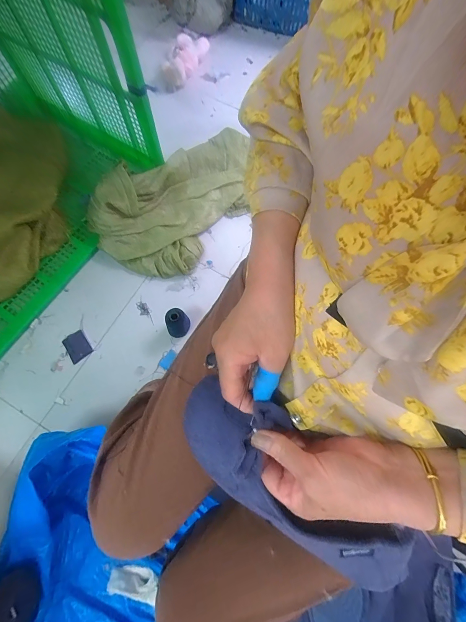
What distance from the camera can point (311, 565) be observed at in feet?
0.981

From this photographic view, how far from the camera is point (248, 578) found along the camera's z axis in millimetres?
299

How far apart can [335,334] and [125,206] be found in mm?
836

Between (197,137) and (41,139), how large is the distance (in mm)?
543

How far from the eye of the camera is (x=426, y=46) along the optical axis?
140 millimetres

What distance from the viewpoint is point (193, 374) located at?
0.346 metres

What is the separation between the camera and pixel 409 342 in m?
0.173

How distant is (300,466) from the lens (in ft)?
0.796

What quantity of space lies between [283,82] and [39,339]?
0.871 m

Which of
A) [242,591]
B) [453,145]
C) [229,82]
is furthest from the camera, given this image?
[229,82]

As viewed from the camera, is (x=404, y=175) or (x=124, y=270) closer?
(x=404, y=175)

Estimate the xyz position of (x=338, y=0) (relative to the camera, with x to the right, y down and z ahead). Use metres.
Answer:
(0.057, -0.168, 0.160)

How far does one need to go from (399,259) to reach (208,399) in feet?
0.704

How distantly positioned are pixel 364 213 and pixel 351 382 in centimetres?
13.1

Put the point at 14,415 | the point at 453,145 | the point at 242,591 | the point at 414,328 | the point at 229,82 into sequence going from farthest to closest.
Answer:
the point at 229,82 > the point at 14,415 > the point at 242,591 > the point at 414,328 > the point at 453,145

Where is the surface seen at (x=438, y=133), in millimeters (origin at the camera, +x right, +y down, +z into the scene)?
(102, -88, 146)

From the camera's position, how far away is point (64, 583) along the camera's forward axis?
2.207ft

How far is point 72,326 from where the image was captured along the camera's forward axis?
0.857m

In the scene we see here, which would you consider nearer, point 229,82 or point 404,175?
point 404,175

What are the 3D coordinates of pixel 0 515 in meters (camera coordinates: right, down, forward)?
(-0.567, 0.498, 0.719)

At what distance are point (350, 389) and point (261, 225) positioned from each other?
16.9 cm

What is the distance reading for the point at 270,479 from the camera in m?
0.273

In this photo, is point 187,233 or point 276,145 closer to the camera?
point 276,145
